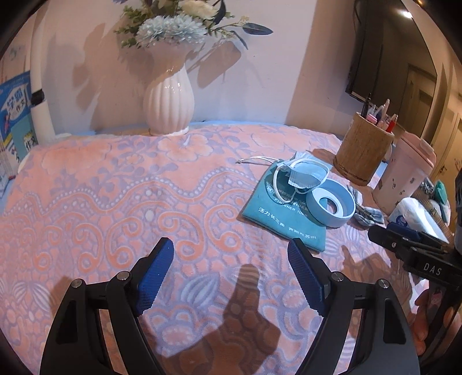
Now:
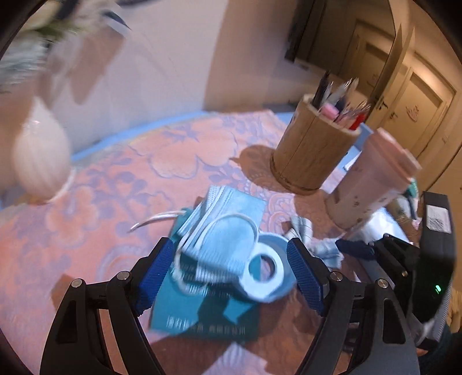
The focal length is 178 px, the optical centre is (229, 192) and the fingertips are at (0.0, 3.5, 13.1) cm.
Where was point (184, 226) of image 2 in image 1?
[280, 163]
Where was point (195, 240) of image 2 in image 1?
[290, 164]
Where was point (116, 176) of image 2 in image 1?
[226, 136]
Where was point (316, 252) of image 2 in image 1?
[365, 209]
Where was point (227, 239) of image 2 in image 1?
[309, 168]
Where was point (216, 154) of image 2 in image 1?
[297, 145]
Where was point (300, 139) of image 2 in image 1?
[354, 137]
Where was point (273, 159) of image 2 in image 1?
[336, 158]
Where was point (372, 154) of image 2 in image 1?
[401, 145]
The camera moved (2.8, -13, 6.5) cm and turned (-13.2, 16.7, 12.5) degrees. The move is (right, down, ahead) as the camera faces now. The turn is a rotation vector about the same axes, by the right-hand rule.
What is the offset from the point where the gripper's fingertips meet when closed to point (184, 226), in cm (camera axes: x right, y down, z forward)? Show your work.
Match in image 1: (280, 163)
Lens distortion: small
Corrected for the turn = (280, 163) rotated by (13.2, -16.7, -12.5) degrees = (216, 115)
Parallax in y = 115 - 226 = -111 px
Pixels from centre = 115 - 192 = -77 px
Depth = (focal length * move down - pixels from centre * move ahead) / parallax = (178 * (-13) - (-77) * 6.5) / (-111) = (-2314 - (-500.5)) / (-111) = -1813.5 / (-111) = 16.3 cm
Right of the camera = (x - centre x) * depth / focal length = (184 - 229) * 16.3 / 178 = -4.1 cm
Down from the camera = (y - centre y) * depth / focal length = (226 - 192) * 16.3 / 178 = 3.1 cm
From the fingertips = (right, down, depth) - fingertips = (-4.1, 3.1, 16.3) - (0.0, 3.5, 13.1) = (-4.1, -0.4, 3.2) cm
Between the fingers? no
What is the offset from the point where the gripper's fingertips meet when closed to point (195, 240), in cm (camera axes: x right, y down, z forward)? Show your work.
Match in image 1: (290, 164)
Lens distortion: small
Corrected for the turn = (290, 164) rotated by (13.2, -16.7, -12.5) degrees = (226, 115)
Parallax in y = 115 - 240 = -125 px
Pixels from centre = 115 - 192 = -77 px
Depth = (focal length * move down - pixels from centre * move ahead) / parallax = (178 * (-13) - (-77) * 6.5) / (-125) = (-2314 - (-500.5)) / (-125) = -1813.5 / (-125) = 14.5 cm
Right of the camera = (x - centre x) * depth / focal length = (195 - 229) * 14.5 / 178 = -2.8 cm
Down from the camera = (y - centre y) * depth / focal length = (240 - 192) * 14.5 / 178 = 3.9 cm
From the fingertips = (right, down, depth) - fingertips = (-2.8, 3.9, 14.5) - (0.0, 3.5, 13.1) = (-2.8, 0.4, 1.4) cm
Between the fingers? maybe
